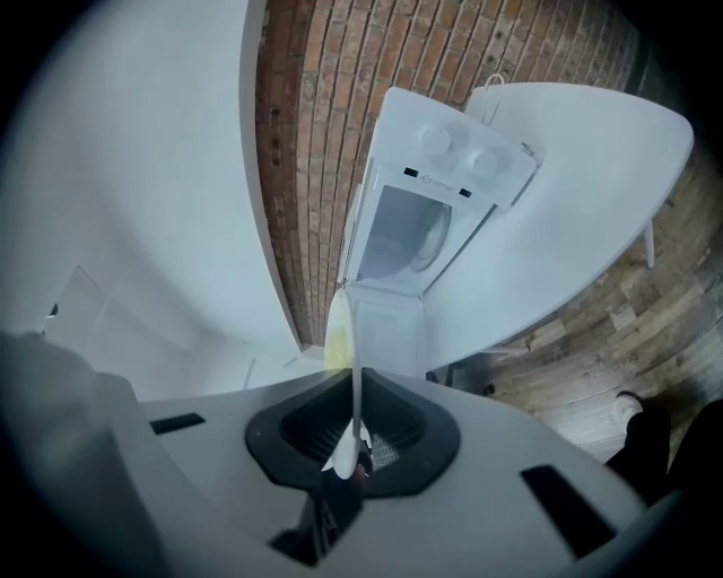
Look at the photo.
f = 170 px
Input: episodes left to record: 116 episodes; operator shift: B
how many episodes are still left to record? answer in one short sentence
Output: There are 116 episodes left to record.
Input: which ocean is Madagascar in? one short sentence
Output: Madagascar is in the Indian Ocean.
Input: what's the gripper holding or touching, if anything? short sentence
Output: It's holding a thin, pale, plate-like object seen nearly edge-on.
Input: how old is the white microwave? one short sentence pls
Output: I can't tell the microwave's age from a photo.
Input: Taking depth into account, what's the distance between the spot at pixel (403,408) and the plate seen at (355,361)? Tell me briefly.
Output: Estimated: 4.4 centimeters.
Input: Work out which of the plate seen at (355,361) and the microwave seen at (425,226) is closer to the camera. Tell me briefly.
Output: It's the plate.
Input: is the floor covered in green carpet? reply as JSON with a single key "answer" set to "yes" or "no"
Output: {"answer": "no"}
